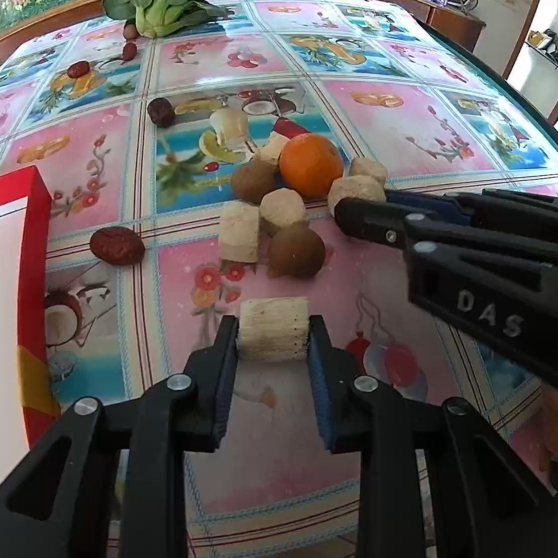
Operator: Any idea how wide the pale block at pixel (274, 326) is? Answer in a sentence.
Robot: Side to side, the width of the pale block at pixel (274, 326) is about 2.5 centimeters.
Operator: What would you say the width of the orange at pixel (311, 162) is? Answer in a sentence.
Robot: The orange at pixel (311, 162) is approximately 3.1 centimeters in width.
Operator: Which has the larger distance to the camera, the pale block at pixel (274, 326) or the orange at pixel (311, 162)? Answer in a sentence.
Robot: Seen from the camera, of the pale block at pixel (274, 326) and the orange at pixel (311, 162) the further one is the orange.
